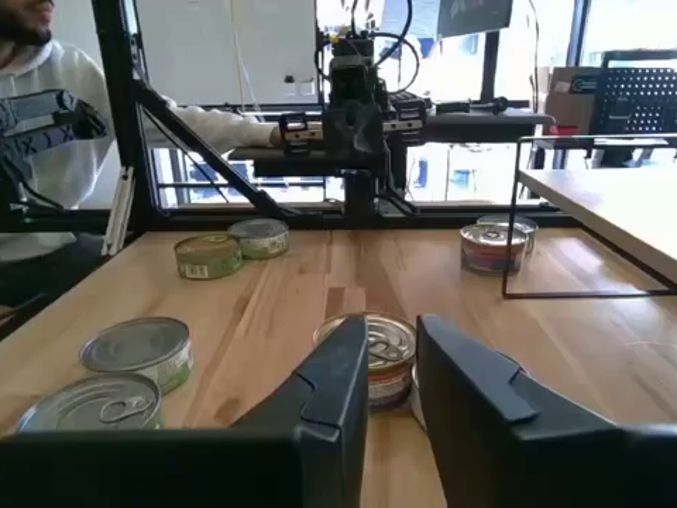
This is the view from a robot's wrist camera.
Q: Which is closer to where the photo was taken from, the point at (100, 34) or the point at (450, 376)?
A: point at (450, 376)
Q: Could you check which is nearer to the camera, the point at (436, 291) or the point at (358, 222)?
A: point at (436, 291)
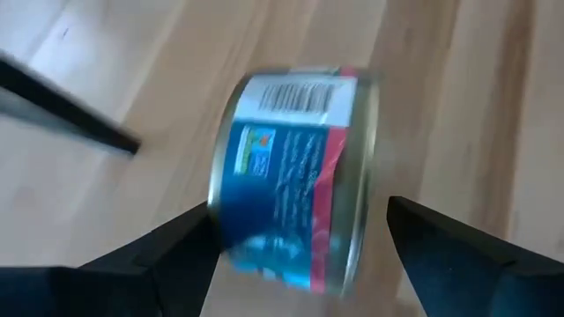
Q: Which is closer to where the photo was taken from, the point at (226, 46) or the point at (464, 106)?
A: point at (464, 106)
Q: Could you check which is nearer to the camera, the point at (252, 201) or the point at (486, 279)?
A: point at (486, 279)
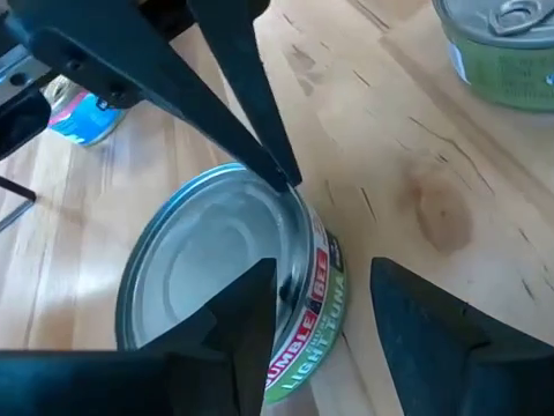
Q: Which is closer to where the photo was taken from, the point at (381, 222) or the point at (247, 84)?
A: point at (247, 84)
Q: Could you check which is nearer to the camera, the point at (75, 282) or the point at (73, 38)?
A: point at (73, 38)
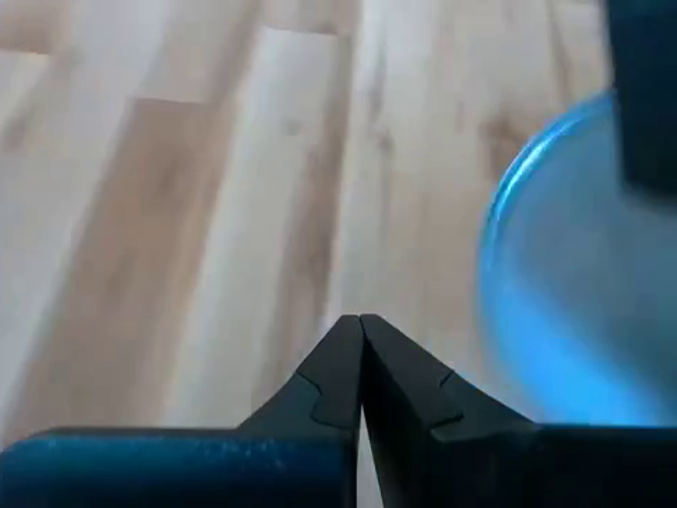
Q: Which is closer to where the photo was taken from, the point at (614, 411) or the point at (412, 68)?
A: point at (614, 411)
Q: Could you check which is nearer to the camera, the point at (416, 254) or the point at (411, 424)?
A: point at (411, 424)
